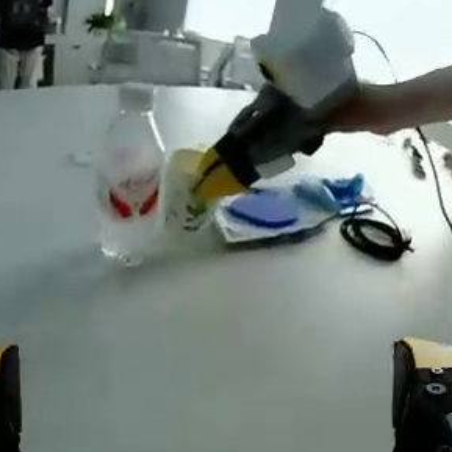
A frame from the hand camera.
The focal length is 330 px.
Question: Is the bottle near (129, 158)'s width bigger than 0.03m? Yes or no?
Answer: yes

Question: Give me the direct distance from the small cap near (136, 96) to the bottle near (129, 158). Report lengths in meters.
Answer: around 0.05m

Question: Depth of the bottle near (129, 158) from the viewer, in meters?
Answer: around 0.27m

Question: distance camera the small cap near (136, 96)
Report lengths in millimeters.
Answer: around 251mm

